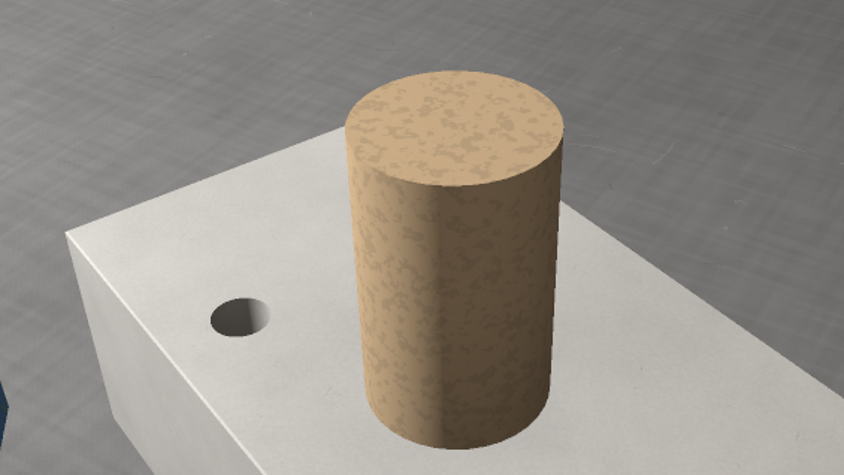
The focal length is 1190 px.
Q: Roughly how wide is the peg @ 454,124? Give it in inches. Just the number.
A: 1.5
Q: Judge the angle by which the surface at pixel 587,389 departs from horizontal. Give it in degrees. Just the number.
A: 0
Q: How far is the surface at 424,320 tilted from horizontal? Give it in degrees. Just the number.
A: 90
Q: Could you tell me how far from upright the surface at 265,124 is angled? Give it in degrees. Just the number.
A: 90
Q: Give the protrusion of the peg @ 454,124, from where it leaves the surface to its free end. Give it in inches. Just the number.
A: 2.4
